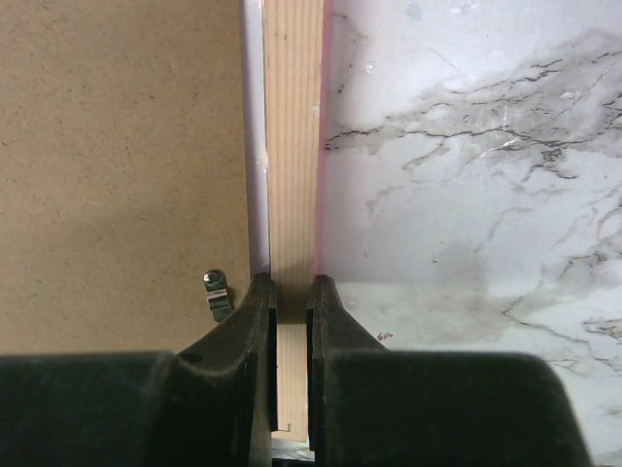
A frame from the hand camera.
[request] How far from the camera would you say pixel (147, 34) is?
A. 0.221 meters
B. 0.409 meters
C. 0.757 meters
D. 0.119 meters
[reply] D
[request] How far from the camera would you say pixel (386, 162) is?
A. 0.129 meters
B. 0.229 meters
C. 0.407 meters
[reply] A
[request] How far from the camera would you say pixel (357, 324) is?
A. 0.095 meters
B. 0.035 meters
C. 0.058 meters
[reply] A
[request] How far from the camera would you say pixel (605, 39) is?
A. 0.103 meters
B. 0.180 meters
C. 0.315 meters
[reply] A
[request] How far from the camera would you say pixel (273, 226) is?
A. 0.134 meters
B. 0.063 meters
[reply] A
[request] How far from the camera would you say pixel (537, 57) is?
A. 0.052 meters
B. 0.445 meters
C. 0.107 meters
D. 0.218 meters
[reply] C
